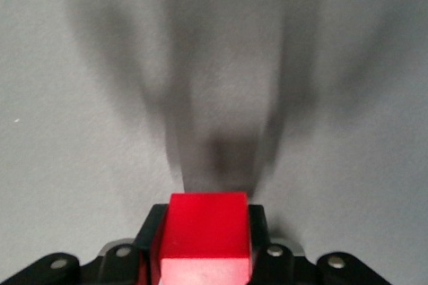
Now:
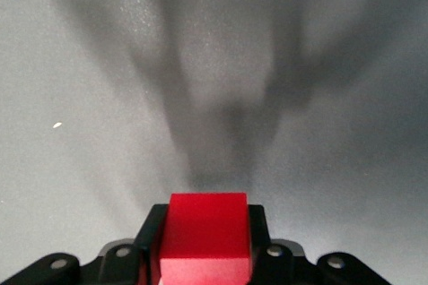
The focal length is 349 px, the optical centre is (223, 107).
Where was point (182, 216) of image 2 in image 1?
moved
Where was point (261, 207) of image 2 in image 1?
on the gripper
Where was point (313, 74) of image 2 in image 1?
hidden
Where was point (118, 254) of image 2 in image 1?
on the gripper
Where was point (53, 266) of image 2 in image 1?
on the gripper
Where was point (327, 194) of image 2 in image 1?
out of view
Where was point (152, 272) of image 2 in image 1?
on the gripper
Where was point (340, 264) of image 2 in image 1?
on the gripper
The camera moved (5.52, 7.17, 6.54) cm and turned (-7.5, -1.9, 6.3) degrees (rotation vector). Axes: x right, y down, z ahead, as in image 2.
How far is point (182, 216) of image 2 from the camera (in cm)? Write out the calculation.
Match in image 1: it moved, so can't triangulate
Depth by eye ≈ 14.4 cm
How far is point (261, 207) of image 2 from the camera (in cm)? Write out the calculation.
Match in image 1: it moves with the camera, so can't triangulate
Depth by eye ≈ 15.2 cm
